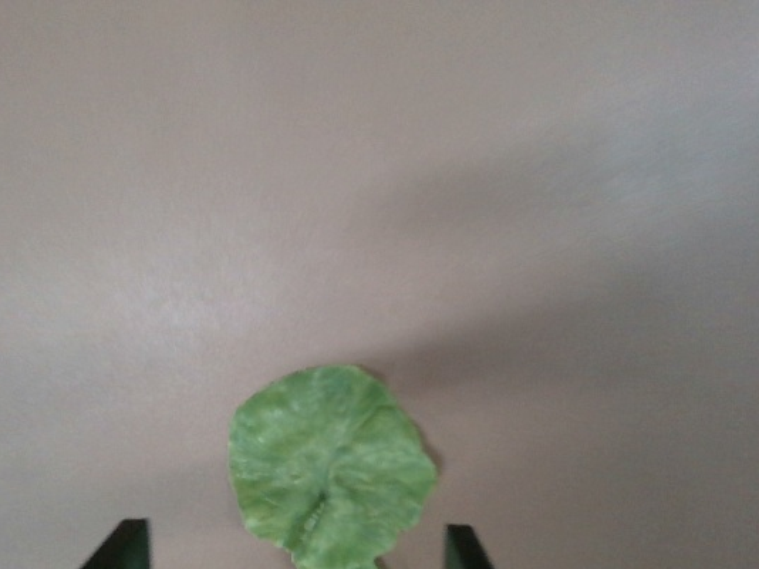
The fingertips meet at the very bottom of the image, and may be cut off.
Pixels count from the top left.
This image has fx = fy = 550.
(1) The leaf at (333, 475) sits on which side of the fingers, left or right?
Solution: Right
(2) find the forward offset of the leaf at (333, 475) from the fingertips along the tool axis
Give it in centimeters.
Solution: 13.0 cm
